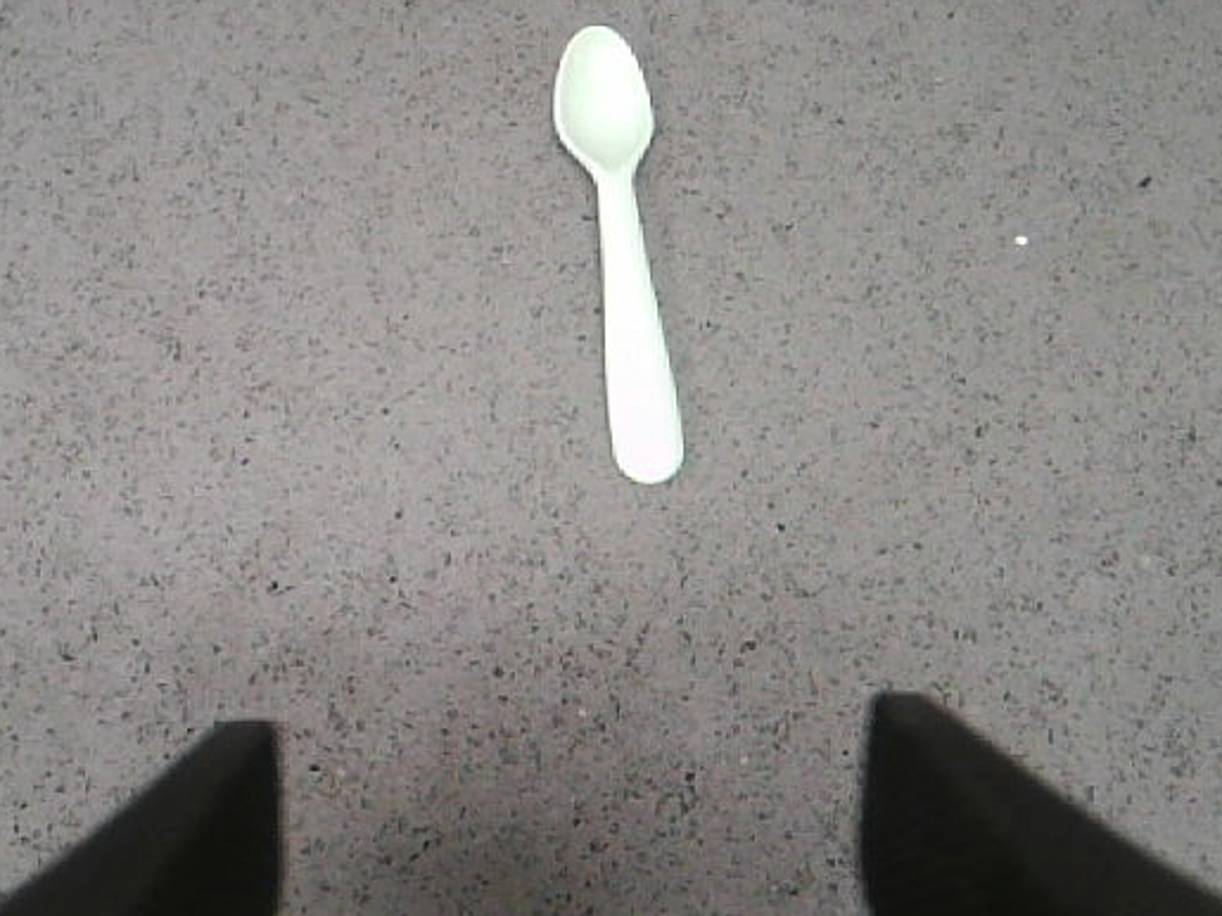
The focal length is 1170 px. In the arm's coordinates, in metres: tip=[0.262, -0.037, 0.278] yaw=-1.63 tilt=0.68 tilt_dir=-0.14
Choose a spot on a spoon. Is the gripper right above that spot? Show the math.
Spoon: pixel (601, 105)
Going straight down, the gripper lands at: (495, 824)
Gap right in the image ~ 0.029 m
Gap up in the image ~ 0.226 m
Image right, in the arm's axes = (cos(yaw), sin(yaw)) = (cos(-1.63), sin(-1.63)) = (-0.059, -0.998)
Image up, in the arm's axes = (-sin(yaw), cos(yaw)) = (0.998, -0.059)
Move = gap right * image right + gap up * image up = 0.029 * (-0.059, -0.998) + 0.226 * (0.998, -0.059) = (0.224, -0.042) m
Target = tip + move = (0.262, -0.037) + (0.224, -0.042) = (0.486, -0.079) m
Length of the move = sqrt(0.224**2 + (-0.042)**2) = 0.228 m
Lined up (within 0.02 m)? 0.228 >= 0.02, so no
